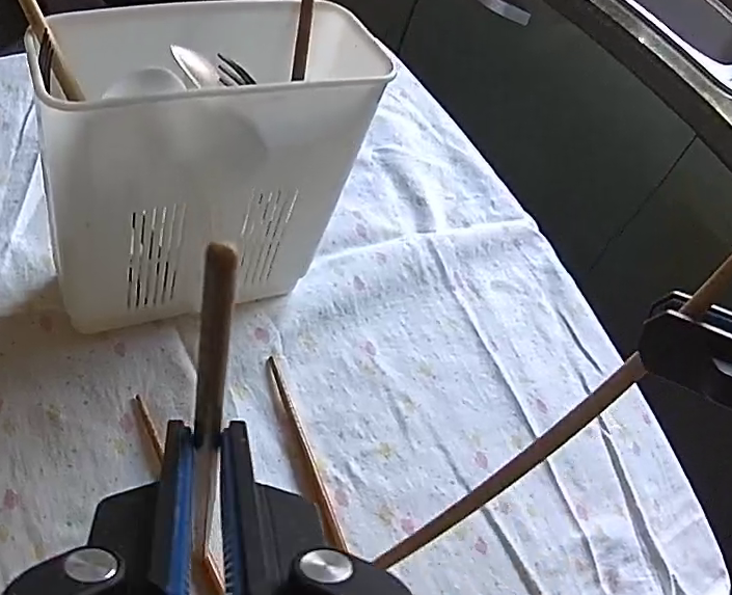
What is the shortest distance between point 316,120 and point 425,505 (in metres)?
0.20

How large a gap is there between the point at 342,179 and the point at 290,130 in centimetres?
5.1

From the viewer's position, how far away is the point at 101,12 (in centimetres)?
22.4

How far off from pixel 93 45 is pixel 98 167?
0.06 meters

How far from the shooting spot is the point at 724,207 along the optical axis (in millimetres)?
608

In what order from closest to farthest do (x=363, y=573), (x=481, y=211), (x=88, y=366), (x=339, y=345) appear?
(x=363, y=573) → (x=88, y=366) → (x=339, y=345) → (x=481, y=211)

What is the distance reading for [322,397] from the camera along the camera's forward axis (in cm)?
33.8

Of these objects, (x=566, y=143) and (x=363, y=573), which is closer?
(x=363, y=573)

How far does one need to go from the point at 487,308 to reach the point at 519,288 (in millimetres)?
39

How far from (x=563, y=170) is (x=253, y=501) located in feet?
2.41

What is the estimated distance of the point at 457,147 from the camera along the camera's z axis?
0.50 m

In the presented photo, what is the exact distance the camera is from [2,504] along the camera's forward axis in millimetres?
246

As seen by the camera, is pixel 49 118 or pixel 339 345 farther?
pixel 339 345

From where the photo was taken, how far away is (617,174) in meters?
0.70

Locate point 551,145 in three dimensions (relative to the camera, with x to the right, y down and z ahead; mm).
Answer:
(236, -181, 753)

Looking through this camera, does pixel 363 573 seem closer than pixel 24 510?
Yes

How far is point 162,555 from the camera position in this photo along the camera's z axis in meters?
0.08

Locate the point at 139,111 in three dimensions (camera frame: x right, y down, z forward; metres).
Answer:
(-0.076, -0.064, 0.203)

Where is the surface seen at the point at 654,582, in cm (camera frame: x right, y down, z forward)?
(18.7, 16.9, 33.8)

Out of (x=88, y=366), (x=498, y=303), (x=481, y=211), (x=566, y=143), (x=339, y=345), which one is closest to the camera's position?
(x=88, y=366)

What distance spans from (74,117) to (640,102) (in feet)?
2.04

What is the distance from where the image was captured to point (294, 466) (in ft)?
1.01

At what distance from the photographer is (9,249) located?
32.1cm
